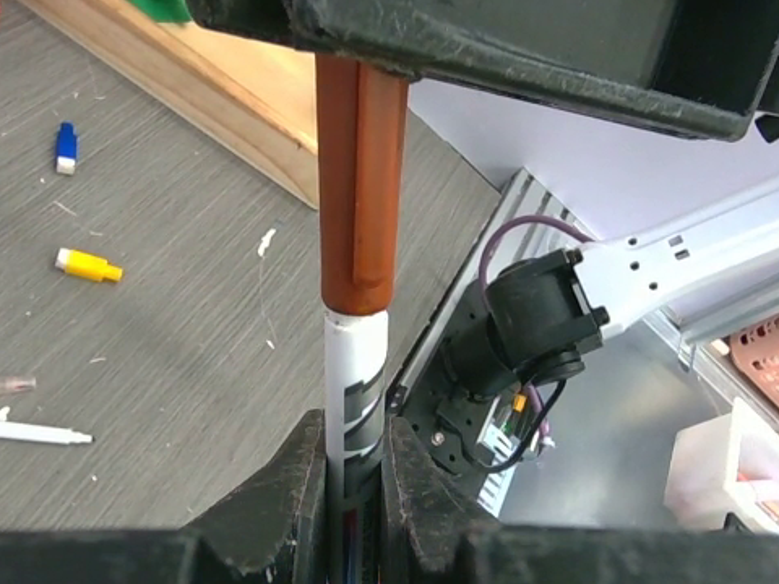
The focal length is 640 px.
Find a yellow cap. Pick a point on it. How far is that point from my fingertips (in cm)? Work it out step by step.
Where the fingertips would meet: pixel (349, 426), depth: about 14.9 cm
Yellow cap: pixel (75, 261), depth: about 41.5 cm
Forward = object depth - fingertip depth = 41.5 - 14.9 = 26.6 cm
Right of the fingertips: about -18.4 cm
Down from the fingertips: about -7.7 cm
Distance = sqrt(forward^2 + right^2 + down^2) = sqrt(26.6^2 + (-18.4)^2 + (-7.7)^2) = 33.2 cm
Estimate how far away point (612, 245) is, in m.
0.437
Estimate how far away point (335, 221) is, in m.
0.086
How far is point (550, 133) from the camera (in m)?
0.716
